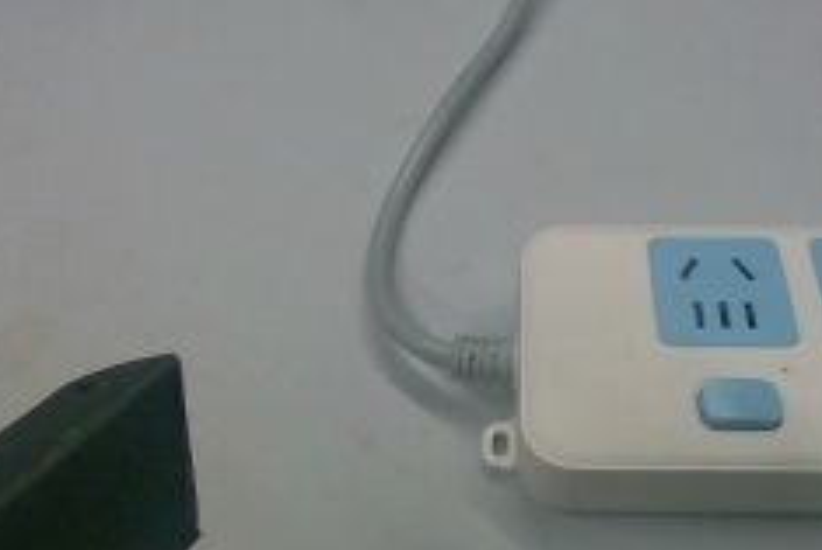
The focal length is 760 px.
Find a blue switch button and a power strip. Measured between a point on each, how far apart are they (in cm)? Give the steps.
Blue switch button: at (736, 401), depth ~ 17.2 cm
Power strip: at (736, 352), depth ~ 18.1 cm
Offset in the image plane ~ 1.1 cm
Depth offset = 18.1 - 17.2 = 0.9 cm
Total distance = sqrt(offset in the image plane**2 + depth offset**2) = sqrt(1.1**2 + 0.9**2) = 1.4 cm
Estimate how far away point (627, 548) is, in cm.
18.6
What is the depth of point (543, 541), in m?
0.188
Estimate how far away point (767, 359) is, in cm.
18.0
